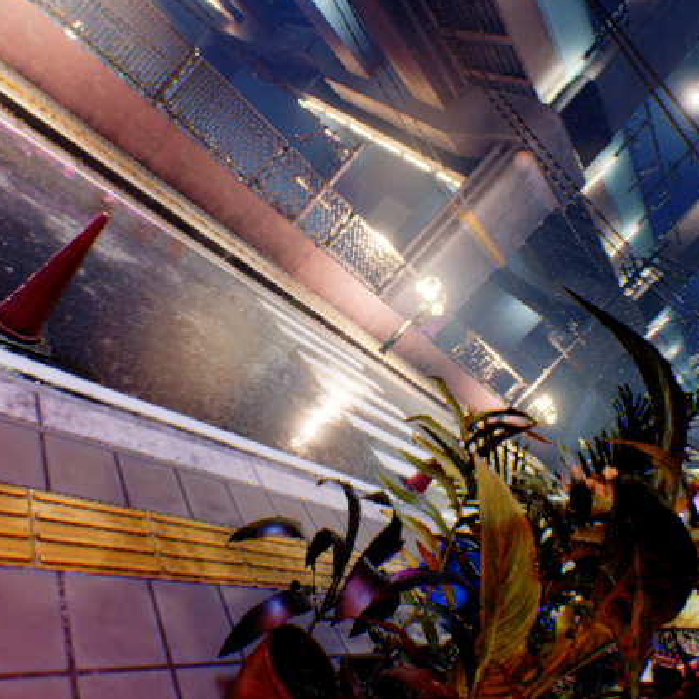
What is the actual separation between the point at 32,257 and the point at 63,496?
264cm

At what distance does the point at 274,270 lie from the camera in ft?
38.8

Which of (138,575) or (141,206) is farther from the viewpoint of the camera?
(141,206)

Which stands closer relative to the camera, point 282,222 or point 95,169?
point 95,169

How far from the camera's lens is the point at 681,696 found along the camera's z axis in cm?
98

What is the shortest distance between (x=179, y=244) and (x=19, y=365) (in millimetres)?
5503

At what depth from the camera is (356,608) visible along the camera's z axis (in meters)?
1.46

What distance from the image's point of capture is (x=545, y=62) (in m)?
16.0

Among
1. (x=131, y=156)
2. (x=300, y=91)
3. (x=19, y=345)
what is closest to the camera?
(x=19, y=345)

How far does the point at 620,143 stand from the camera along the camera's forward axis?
66.0 ft

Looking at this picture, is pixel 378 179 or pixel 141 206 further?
pixel 378 179

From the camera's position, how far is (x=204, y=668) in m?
1.91

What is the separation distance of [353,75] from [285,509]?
24637 millimetres

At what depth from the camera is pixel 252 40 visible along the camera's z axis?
31737 millimetres

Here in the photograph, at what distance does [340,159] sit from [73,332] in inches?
1767

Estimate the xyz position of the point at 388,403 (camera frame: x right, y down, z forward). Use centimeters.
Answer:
(75, 98, 1015)

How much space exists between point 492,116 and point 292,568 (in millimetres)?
18321

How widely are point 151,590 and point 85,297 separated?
278 centimetres

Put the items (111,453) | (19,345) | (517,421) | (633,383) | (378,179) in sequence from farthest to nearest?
1. (633,383)
2. (378,179)
3. (517,421)
4. (19,345)
5. (111,453)

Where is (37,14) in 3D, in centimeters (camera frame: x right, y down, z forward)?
(-475, -512, 774)

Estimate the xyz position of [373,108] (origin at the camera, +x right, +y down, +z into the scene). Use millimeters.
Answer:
(1097, -10872, 23019)

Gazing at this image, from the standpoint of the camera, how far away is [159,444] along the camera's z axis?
2.81 m

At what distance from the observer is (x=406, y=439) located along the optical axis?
866 centimetres
